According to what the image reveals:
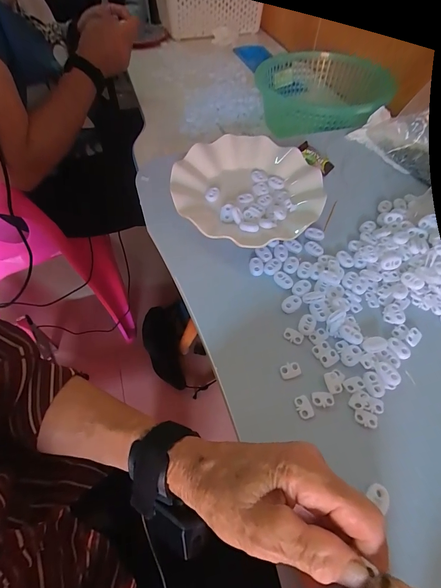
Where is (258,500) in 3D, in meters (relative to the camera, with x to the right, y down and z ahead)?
(0.021, 0.115, 0.171)

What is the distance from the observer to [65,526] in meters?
0.284

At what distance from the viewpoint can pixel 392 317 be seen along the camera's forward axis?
301 mm

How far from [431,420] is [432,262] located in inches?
6.17

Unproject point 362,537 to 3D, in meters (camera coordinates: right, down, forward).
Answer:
(0.074, 0.127, 0.160)

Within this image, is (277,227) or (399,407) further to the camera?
(277,227)

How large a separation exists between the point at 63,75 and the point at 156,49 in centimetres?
36.8

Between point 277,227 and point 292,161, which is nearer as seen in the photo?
point 277,227

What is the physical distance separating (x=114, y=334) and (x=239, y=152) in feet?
2.485

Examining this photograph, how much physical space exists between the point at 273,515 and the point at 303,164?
14.50 inches

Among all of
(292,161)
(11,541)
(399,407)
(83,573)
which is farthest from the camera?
(292,161)

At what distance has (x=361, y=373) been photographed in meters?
0.270

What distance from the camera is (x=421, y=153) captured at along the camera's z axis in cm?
41.6

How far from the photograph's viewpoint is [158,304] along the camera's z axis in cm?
105.7

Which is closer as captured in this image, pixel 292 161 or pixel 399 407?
pixel 399 407

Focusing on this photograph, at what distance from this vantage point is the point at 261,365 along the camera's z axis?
0.932ft

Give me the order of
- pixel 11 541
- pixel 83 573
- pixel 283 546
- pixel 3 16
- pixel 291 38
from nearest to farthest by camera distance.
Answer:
pixel 283 546 < pixel 11 541 < pixel 83 573 < pixel 3 16 < pixel 291 38

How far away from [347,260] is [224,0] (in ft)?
2.244

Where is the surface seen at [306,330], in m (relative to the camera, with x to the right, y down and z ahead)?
(0.081, 0.034, 0.290)

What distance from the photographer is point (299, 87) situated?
604 mm

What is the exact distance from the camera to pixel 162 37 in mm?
744

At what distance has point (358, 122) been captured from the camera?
47.5 cm

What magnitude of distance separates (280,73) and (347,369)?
0.558m
